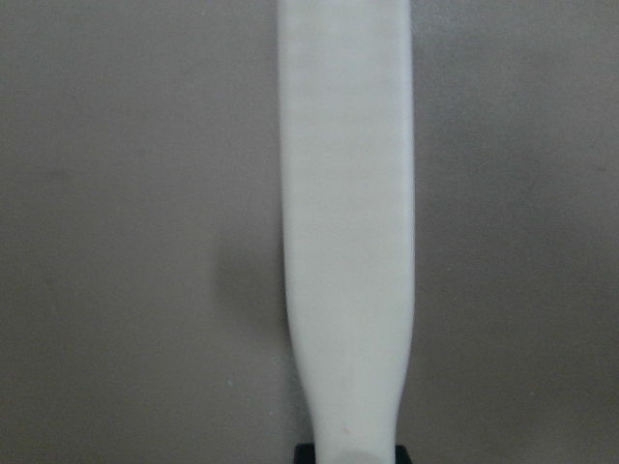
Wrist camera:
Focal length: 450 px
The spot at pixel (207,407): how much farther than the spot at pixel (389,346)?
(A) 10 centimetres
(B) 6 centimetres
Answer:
A
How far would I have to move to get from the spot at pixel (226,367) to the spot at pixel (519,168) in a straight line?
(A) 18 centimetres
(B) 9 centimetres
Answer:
A
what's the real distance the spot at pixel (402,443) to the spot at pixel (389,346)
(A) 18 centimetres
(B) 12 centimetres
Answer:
B
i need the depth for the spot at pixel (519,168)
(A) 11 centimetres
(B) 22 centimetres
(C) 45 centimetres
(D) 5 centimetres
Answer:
B
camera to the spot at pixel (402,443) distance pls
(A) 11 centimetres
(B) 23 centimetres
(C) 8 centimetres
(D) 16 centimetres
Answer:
B
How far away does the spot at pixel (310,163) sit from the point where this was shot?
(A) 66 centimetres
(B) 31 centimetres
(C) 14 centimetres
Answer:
C
